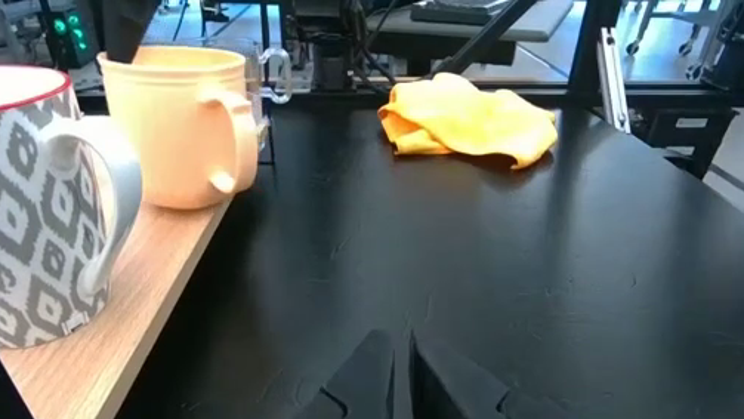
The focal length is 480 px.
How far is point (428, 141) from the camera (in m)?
0.540
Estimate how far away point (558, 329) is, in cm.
29.7
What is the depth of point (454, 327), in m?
0.298
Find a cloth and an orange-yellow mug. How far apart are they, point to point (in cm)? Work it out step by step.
Cloth: pixel (444, 117), depth ~ 54.7 cm
Orange-yellow mug: pixel (178, 102), depth ~ 26.6 cm
Difference across the image ~ 21.6 cm
Depth difference = 54.7 - 26.6 = 28.1 cm
Distance = sqrt(difference across the image**2 + depth difference**2) = sqrt(21.6**2 + 28.1**2) = 35.4 cm
